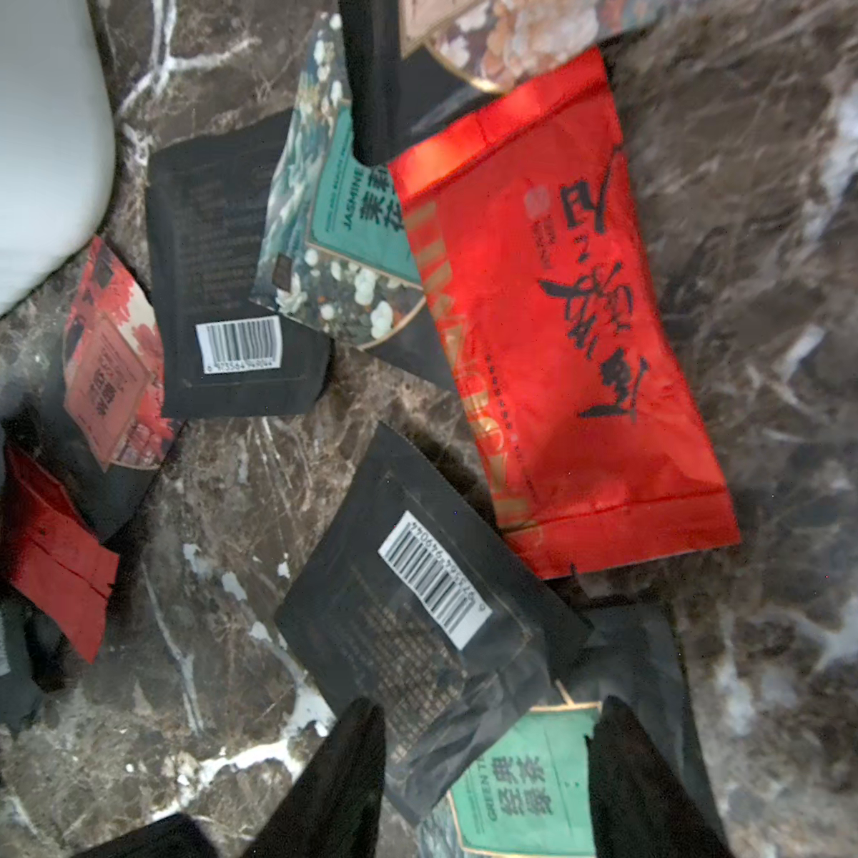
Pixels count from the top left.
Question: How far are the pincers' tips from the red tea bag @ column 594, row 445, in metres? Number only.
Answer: 0.057

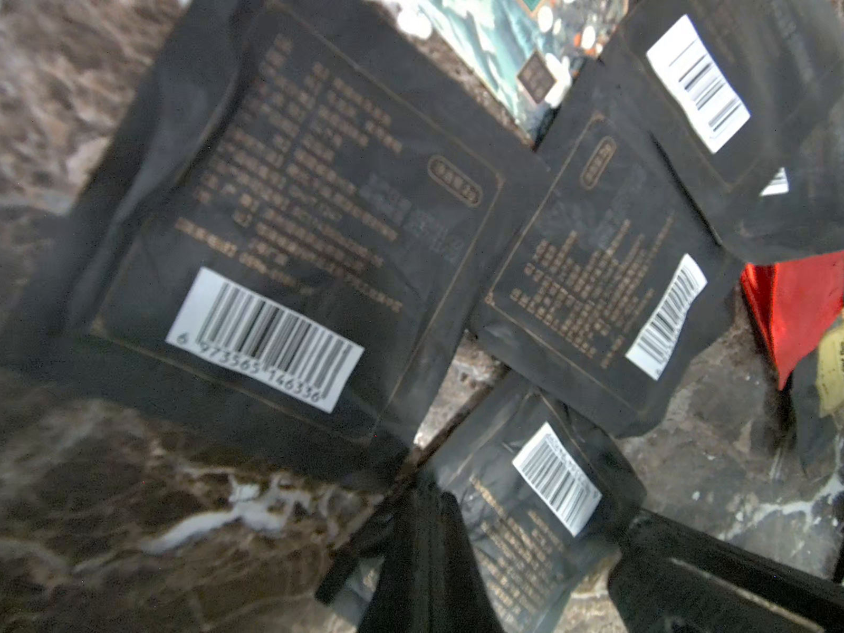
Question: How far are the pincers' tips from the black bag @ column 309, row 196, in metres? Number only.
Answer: 0.079

